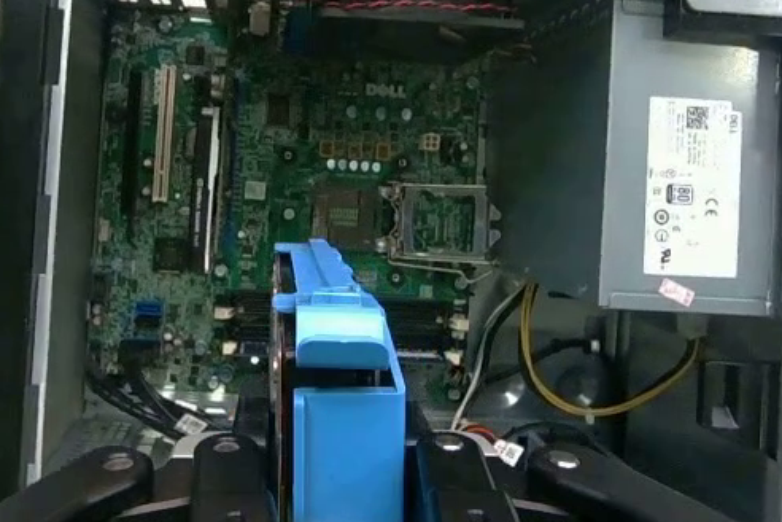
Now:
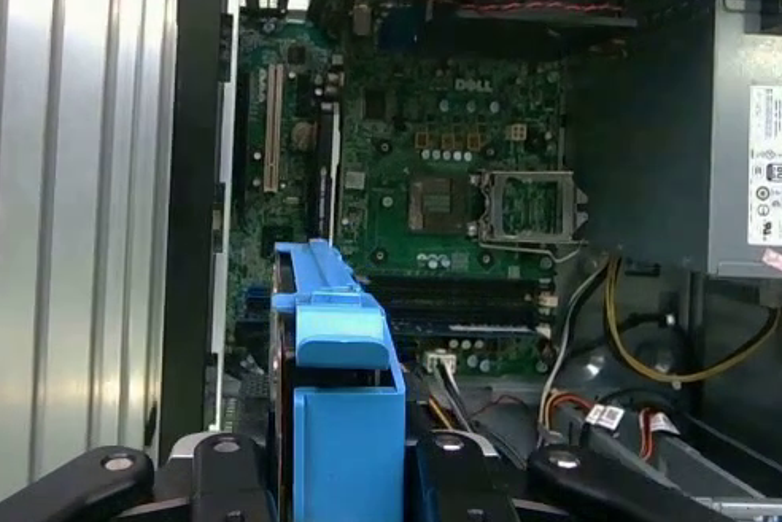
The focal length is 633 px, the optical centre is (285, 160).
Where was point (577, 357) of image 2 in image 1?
[493, 384]
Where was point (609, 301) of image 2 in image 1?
[524, 327]
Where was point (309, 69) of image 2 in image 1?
[207, 70]
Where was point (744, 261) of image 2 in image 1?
[639, 292]
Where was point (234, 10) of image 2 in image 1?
[67, 4]
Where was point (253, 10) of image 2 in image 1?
[147, 6]
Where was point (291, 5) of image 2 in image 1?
[190, 2]
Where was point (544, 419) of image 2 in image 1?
hidden
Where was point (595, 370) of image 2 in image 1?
[513, 398]
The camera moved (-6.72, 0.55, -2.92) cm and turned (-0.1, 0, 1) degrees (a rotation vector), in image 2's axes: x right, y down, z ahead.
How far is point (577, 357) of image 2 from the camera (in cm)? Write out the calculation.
Match in image 1: (493, 384)
Lens distortion: small
Without the rotation = (493, 384) rotated by (0.1, 0, -1) degrees = (497, 379)
Disparity in x = 497 - 577 = -80 px
Pixels from centre = 497 - 285 = 212 px
Depth = (focal length * move right - pixels from centre * move ahead) / disparity = (633 * (-6.72) - 212 * (-2.92)) / (-80) = (-4253.76 - (-619.04)) / (-80) = -3634.72 / (-80) = 45.4 cm
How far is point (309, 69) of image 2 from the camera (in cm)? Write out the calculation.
Match in image 1: (207, 70)
Lens distortion: small
Without the rotation = (207, 70) rotated by (0.1, 0, -1) degrees = (205, 70)
Disparity in x = 205 - 309 = -104 px
Pixels from centre = 205 - 285 = -80 px
Depth = (focal length * move right - pixels from centre * move ahead) / disparity = (633 * (-6.72) - (-80) * (-2.92)) / (-104) = (-4253.76 - 233.6) / (-104) = -4487.36 / (-104) = 43.1 cm
